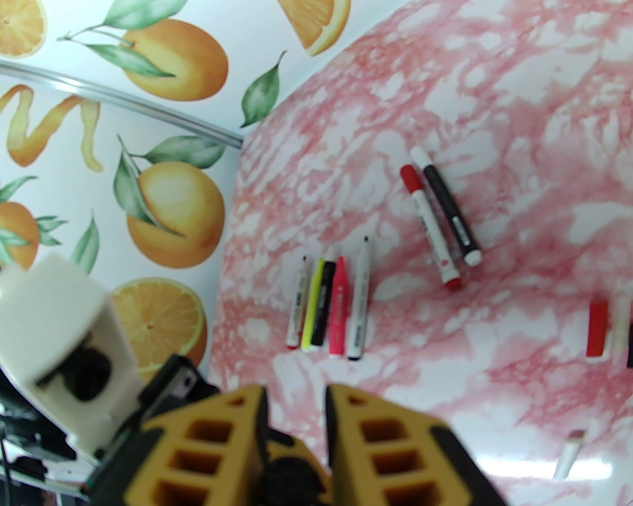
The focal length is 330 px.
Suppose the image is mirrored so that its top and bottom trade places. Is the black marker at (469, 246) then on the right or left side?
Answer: Right
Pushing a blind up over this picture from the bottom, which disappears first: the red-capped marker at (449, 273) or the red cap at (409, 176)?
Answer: The red-capped marker
